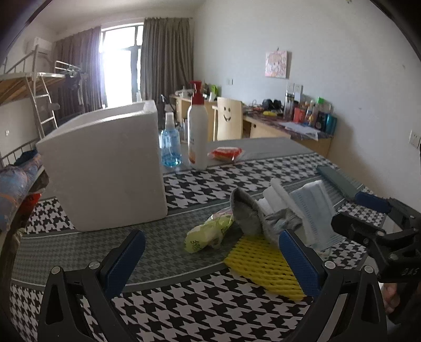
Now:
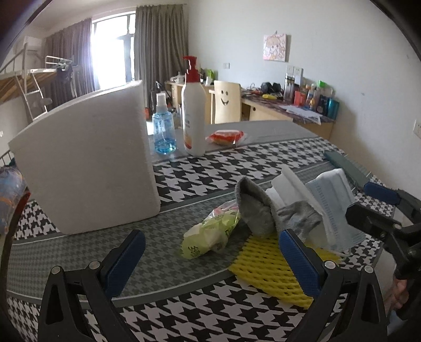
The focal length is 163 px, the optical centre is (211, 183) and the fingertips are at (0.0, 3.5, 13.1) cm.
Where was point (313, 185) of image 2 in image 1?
[295, 194]
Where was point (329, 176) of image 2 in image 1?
[309, 186]
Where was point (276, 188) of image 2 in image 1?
[267, 198]
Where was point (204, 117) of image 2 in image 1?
[207, 135]
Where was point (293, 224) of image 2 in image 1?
[278, 226]
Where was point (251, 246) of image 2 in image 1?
[243, 244]
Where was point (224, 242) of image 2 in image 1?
[220, 238]
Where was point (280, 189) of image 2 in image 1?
[270, 198]
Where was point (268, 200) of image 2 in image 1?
[256, 206]
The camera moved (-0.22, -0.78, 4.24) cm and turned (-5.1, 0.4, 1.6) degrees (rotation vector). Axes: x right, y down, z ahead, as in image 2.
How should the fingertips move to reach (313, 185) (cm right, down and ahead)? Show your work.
Match in image 1: (295, 194)
Lens distortion: too large to triangulate
Depth ≈ 15.3 cm
Right of the camera ≈ 11.1 cm
Down from the camera ≈ 0.2 cm
From the fingertips = (right, down, depth) − fingertips = (11.1, 0.2, 15.3) − (0.0, 3.5, 13.1) = (11.1, -3.3, 2.2) cm
Between the fingers? no
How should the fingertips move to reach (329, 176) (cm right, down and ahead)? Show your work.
Match in image 1: (309, 186)
Lens distortion: too large to triangulate
Depth ≈ 14.5 cm
Right of the camera ≈ 13.0 cm
Down from the camera ≈ -0.8 cm
From the fingertips = (right, down, depth) − fingertips = (13.0, -0.8, 14.5) − (0.0, 3.5, 13.1) = (13.0, -4.3, 1.4) cm
Between the fingers? no
